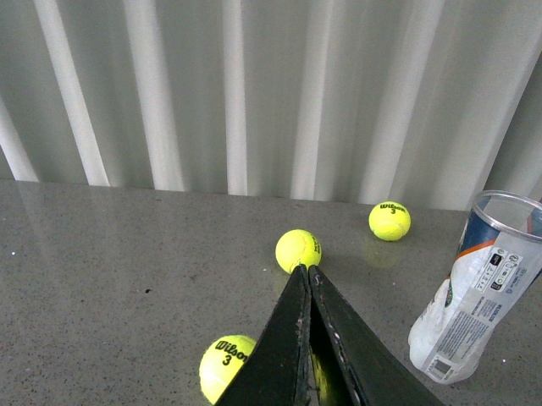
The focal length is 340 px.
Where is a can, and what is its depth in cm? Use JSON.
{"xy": [474, 283], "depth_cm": 29.5}
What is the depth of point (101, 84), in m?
0.611
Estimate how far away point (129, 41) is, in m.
0.564
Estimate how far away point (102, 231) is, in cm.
57.4
